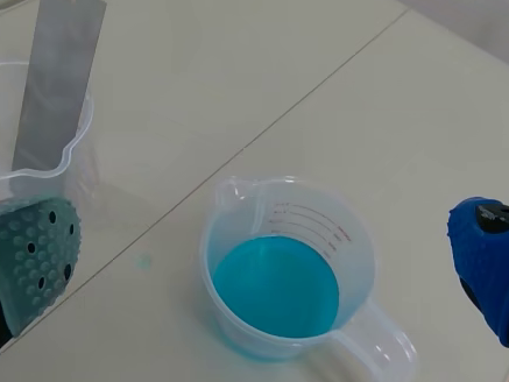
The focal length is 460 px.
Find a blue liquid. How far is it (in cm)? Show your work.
Location: (274, 282)
Edges: (222, 261), (336, 310)
Size in pixels = √((336 - 222)² + (310 - 261)²) = 124 px
Real size ≈ 7.6 cm
Depth = focal length × real size / size in pixels = 460 × 7.6 / 124 = 28.2 cm
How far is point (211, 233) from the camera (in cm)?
24.2
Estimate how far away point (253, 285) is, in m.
0.277
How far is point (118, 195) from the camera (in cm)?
32.4
